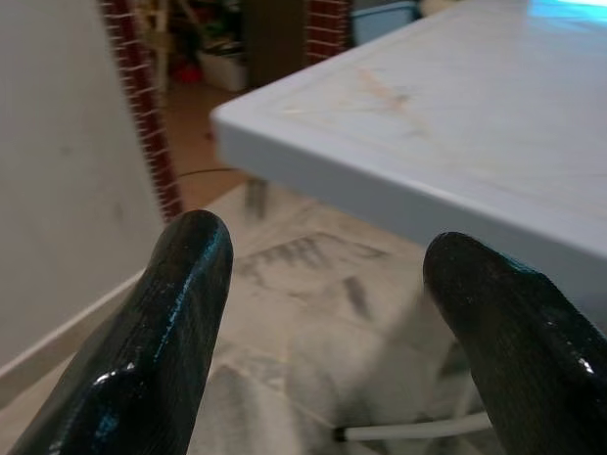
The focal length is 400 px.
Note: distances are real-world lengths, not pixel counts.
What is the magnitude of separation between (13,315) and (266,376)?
0.544 metres

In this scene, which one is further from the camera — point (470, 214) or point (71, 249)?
point (71, 249)

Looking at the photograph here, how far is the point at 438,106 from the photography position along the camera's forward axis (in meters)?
0.334

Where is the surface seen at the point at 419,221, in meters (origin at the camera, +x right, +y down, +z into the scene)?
(0.072, -0.004, 0.246)

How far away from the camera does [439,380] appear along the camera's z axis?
886mm

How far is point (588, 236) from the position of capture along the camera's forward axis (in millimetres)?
201

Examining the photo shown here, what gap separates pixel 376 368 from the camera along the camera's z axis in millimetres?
913

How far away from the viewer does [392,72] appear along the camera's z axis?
400 mm

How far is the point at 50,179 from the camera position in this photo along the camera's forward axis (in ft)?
2.659

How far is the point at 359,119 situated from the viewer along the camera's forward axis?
0.310 metres

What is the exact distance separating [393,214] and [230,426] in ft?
2.466

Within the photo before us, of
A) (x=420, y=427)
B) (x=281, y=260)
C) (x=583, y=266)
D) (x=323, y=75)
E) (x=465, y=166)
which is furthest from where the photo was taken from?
(x=281, y=260)

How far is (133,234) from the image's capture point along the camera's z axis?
3.202 feet

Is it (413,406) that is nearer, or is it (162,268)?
(162,268)

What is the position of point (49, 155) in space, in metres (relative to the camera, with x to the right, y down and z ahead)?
(-0.512, -0.146, 0.803)

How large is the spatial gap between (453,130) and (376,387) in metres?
0.725

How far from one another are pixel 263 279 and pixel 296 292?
0.106 metres

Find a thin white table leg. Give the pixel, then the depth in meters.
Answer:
(414, 431), 0.758 meters
